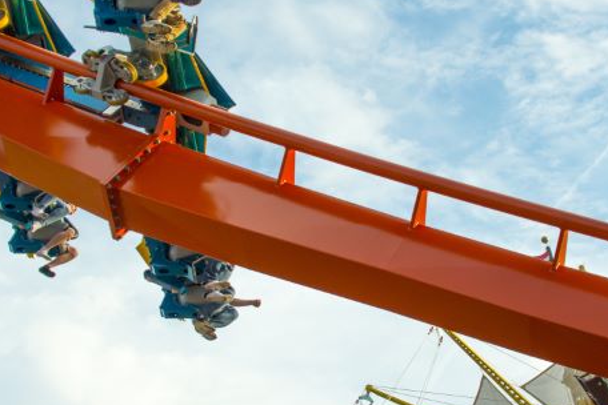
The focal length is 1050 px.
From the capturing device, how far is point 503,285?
5.06 m

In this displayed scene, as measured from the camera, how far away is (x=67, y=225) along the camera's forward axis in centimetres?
813

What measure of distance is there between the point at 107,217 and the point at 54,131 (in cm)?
68

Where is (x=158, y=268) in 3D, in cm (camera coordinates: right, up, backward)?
(-99, -45, -711)

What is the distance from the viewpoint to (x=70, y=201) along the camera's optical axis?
6.17m

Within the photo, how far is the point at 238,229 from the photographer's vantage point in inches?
217

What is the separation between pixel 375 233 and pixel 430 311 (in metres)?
0.50

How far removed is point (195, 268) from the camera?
7074 mm

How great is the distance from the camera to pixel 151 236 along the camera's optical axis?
19.4 feet

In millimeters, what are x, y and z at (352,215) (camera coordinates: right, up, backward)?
(260, -68, -5589)

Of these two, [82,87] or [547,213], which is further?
[82,87]

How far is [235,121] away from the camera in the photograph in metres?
5.79

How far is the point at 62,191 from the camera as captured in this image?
241 inches

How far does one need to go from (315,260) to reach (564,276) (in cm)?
125

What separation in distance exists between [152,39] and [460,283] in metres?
2.49

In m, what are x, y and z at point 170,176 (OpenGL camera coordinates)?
(-0.75, 0.15, -5.89)

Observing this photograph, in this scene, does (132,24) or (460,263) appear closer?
(460,263)

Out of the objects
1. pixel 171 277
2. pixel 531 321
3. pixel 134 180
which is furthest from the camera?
pixel 171 277

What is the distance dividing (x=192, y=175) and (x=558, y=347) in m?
2.23

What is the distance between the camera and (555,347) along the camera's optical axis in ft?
16.3

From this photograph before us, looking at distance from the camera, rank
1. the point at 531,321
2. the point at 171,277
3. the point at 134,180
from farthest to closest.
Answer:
the point at 171,277 → the point at 134,180 → the point at 531,321

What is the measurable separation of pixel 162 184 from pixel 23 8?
207cm
